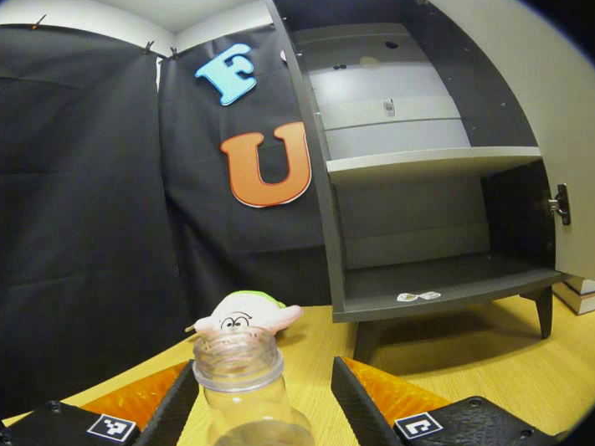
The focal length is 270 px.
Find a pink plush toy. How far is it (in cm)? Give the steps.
Position in the image: (248, 309)
Opposite edges: (211, 314), (301, 310)
Span in the image = √((301 - 211)² + (314 - 310)²) = 90 px
True span ≈ 18.5 cm
Distance from the camera = focal length · true span / span in the image = 270 · 18.5 / 90 = 55.5 cm
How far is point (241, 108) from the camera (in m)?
0.820
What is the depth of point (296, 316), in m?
0.524
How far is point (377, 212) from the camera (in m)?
0.504
